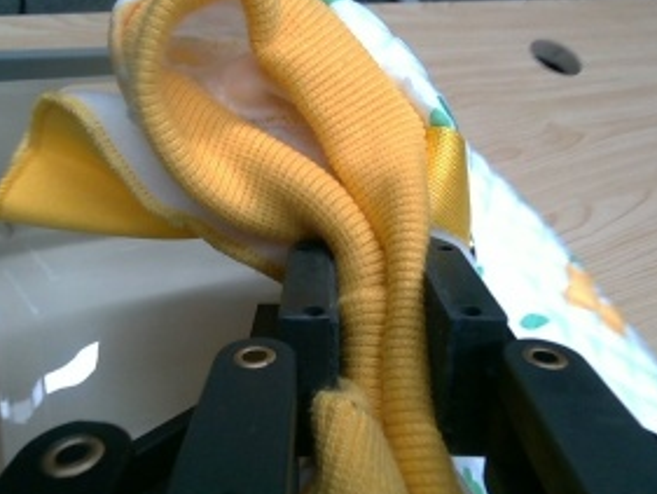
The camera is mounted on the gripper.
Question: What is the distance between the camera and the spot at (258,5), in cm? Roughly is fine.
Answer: 9

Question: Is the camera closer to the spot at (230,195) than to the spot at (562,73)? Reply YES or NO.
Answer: YES

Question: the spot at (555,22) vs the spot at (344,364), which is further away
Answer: spot at (555,22)

